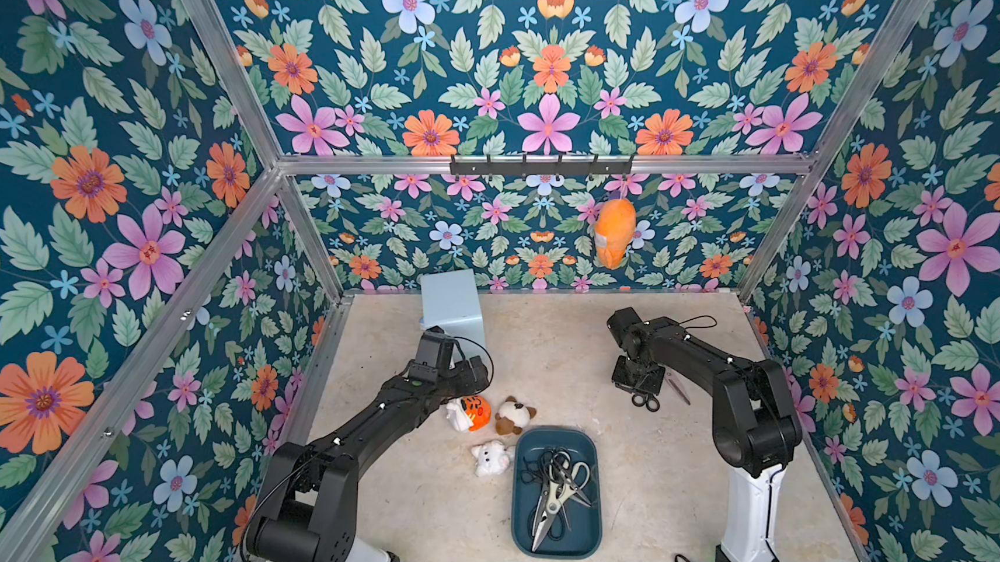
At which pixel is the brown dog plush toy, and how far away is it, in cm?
(512, 416), 94.6 cm
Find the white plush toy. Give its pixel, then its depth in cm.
(493, 458), 87.9 cm
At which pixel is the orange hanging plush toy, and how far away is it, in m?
(616, 220), 0.985 m
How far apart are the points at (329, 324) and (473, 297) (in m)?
0.493
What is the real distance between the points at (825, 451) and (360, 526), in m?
1.008
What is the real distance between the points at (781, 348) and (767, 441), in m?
0.675
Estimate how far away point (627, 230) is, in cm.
98.9
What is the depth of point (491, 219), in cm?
109.1
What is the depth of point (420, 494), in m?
0.876
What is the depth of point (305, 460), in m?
0.461
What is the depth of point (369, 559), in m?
0.604
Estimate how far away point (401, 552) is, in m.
0.816
